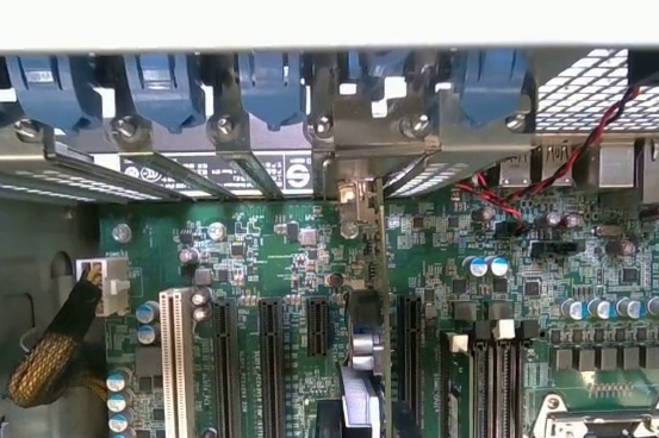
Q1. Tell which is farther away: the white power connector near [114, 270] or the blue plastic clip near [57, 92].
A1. The white power connector

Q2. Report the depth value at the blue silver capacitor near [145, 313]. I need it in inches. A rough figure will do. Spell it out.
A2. Eight inches

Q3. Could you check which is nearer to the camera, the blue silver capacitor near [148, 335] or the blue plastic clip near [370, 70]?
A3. The blue plastic clip

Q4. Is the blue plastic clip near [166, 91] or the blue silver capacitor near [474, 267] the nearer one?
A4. The blue plastic clip

